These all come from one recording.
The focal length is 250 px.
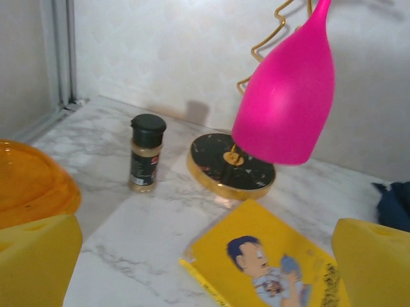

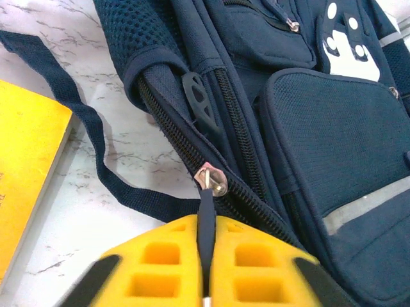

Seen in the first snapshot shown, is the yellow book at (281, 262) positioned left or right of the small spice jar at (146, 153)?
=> right
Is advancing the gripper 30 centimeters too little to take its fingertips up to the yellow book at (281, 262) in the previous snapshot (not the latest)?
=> no
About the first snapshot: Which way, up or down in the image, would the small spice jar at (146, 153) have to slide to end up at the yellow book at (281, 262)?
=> down
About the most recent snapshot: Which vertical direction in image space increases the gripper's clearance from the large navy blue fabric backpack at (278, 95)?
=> down
